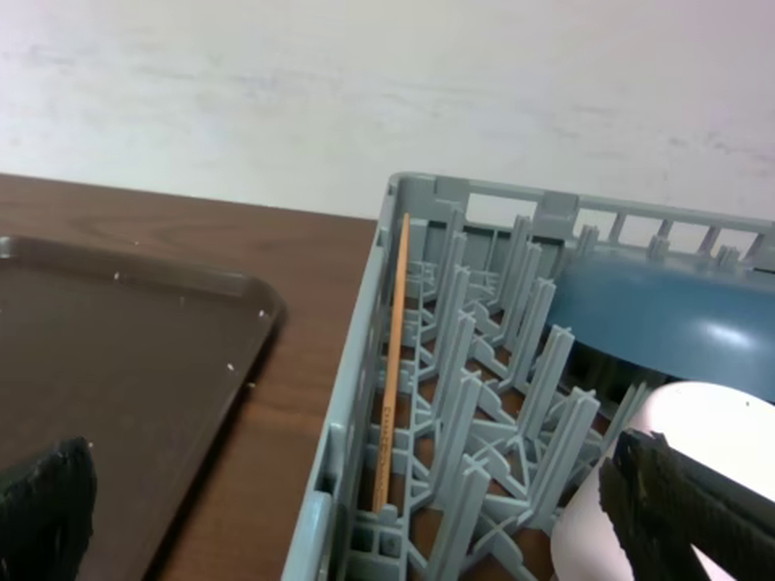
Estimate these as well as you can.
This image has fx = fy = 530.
Q1. side-to-side offset of the brown serving tray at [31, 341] from fingertips
Use m. Number only. Use signs: + is right.
A1. -0.224

Q2. Lateral shift needed to align the end effector with the wooden stick? Use m. Number only. Count right as positive.
A2. +0.022

Q3. How far ahead of the fingertips, in the direction they point, is the brown serving tray? Use m. Number only.
A3. 0.251

Q4. Along the approach vector, what's the offset from the TCP to the wooden stick? Use m. Number only.
A4. 0.143

